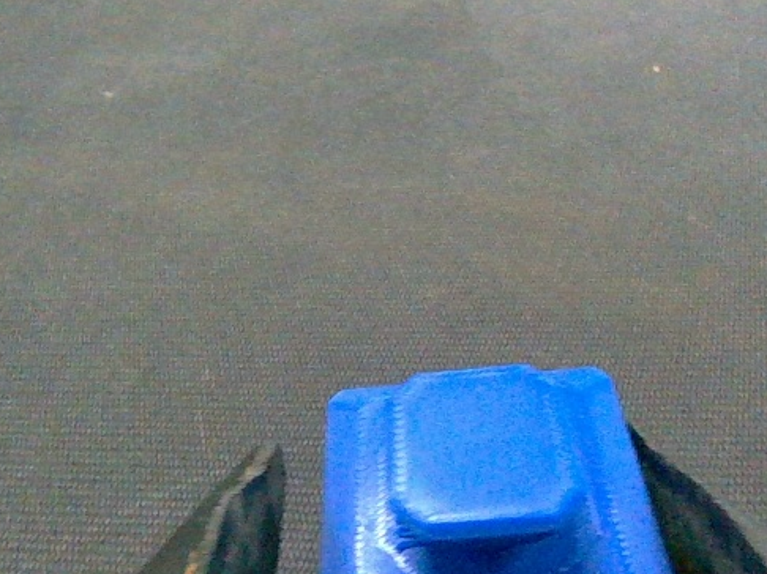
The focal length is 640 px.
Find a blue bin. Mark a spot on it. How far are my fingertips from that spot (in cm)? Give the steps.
Where the fingertips would meet: at (449, 470), depth ≈ 10.0 cm
Blue bin: at (496, 557), depth ≈ 7.4 cm
Forward = object depth − fingertip depth = 7.4 − 10.0 = -2.6 cm
Right of the fingertips ≈ 0.3 cm
Down from the fingertips ≈ 0.4 cm
Straight-line distance = √(forward² + right² + down²) = √((-2.6)² + 0.3² + 0.4²) = 2.6 cm
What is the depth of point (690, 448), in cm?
17.0
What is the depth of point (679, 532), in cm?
8.5
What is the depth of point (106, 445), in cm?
18.1
